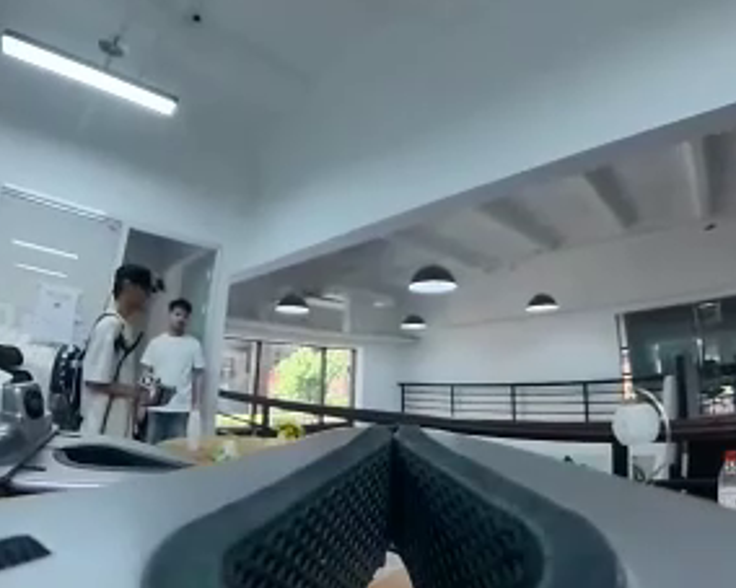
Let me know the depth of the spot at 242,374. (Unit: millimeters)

Close to 6372 millimeters.

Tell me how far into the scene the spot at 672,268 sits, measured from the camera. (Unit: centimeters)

544.5 centimeters.

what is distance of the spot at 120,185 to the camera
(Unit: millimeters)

3241 millimeters.

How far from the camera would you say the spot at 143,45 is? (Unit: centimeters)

275.0 centimeters from the camera.

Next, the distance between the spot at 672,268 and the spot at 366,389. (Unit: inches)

Just about 224.9 inches.

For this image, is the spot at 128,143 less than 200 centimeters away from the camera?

no

